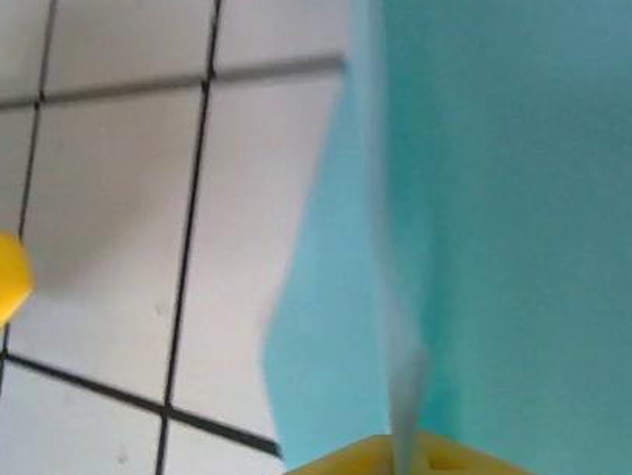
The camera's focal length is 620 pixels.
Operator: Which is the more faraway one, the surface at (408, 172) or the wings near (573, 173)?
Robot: the surface at (408, 172)
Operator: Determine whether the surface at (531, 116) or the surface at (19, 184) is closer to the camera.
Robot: the surface at (531, 116)
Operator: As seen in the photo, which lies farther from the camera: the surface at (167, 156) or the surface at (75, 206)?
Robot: the surface at (75, 206)
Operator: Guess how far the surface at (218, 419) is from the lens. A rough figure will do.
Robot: 17 cm
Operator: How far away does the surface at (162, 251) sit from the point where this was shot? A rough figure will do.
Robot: 20 cm
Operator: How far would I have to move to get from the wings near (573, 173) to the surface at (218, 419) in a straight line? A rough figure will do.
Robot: 11 cm
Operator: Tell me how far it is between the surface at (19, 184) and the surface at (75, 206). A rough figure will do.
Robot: 4 cm
